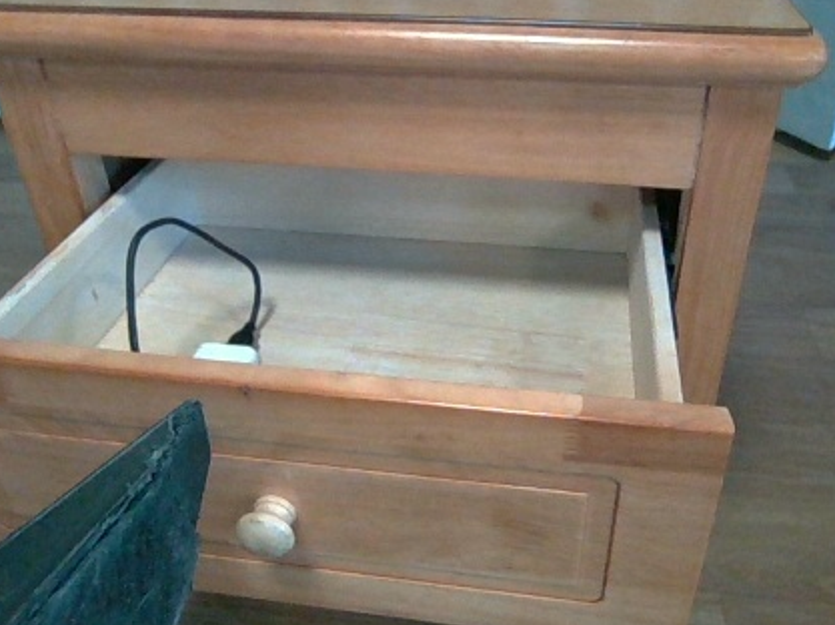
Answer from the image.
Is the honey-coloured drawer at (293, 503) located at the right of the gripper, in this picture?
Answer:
No
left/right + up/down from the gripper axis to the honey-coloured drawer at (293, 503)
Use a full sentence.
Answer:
To line the gripper up with the honey-coloured drawer at (293, 503) in its own frame, it should move 7.8 cm left and 20.0 cm down.
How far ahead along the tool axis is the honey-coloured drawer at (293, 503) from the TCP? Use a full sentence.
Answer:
In the pointing direction, the distance still to close between the jaws and the honey-coloured drawer at (293, 503) is 16.5 cm.
